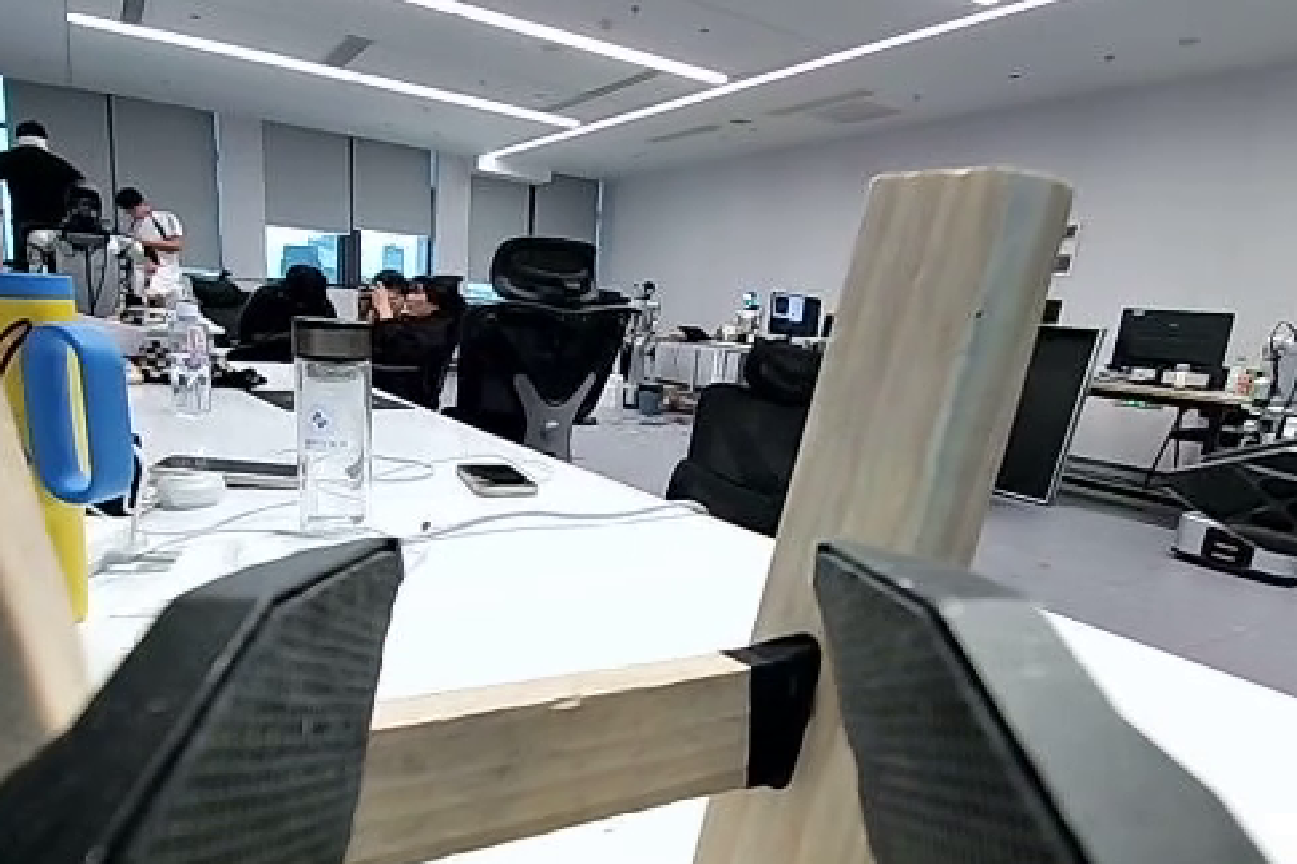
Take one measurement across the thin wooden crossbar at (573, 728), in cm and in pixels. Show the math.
Real size ≈ 2.5 cm
Endpoints: (563, 677), (593, 821)
Size in pixels = √((593 - 563)² + (821 - 677)²) = 147 px
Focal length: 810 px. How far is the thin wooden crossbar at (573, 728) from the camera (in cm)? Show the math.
Depth = focal length · real size / size in pixels = 810 · 2.5 / 147 = 13.8 cm
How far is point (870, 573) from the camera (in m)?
0.085
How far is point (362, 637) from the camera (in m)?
0.087
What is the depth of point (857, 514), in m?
0.151
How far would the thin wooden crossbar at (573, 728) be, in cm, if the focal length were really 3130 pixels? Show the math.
Depth = focal length · real size / size in pixels = 3130 · 2.5 / 147 = 53.2 cm
